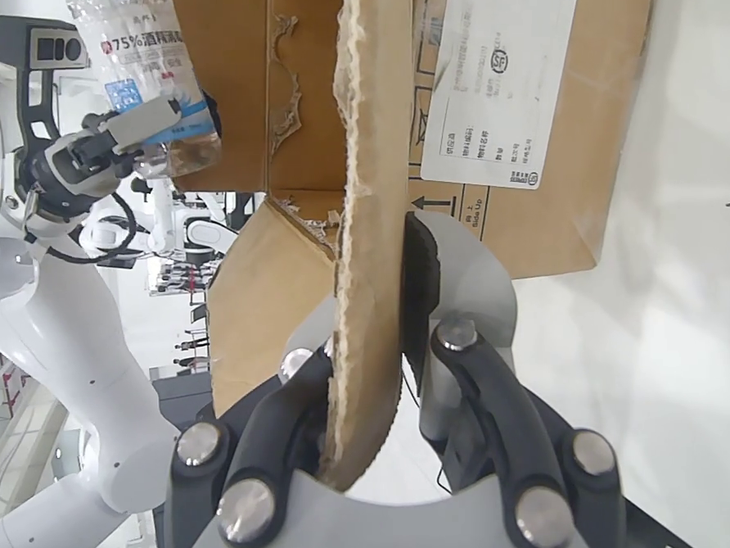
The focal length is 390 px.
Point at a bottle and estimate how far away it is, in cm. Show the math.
Location: (122, 8)
Opposite edges: (91, 60), (178, 24)
Span in pixels = √((178 - 91)² + (60 - 24)²) = 94 px
Physical span ≈ 6.4 cm
Distance from the camera = focal length × physical span / span in pixels = 390 × 6.4 / 94 = 26.6 cm
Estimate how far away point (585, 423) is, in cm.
26.8
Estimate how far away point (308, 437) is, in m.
0.08
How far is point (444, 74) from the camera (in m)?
0.16
